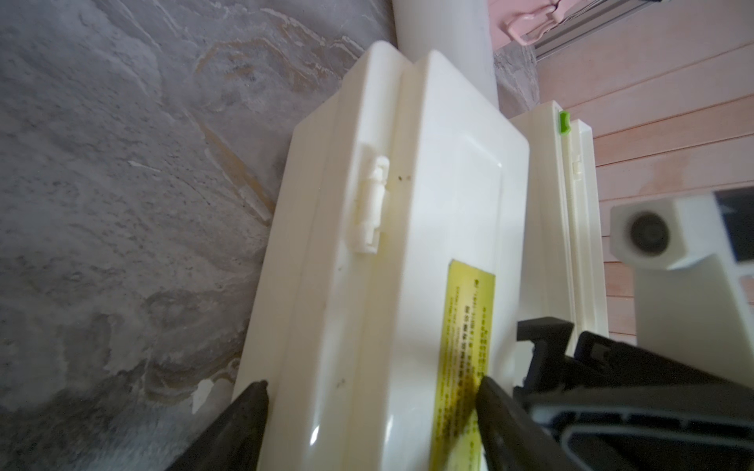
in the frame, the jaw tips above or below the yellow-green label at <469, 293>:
below
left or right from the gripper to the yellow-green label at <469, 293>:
right
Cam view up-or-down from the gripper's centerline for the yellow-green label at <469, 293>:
up
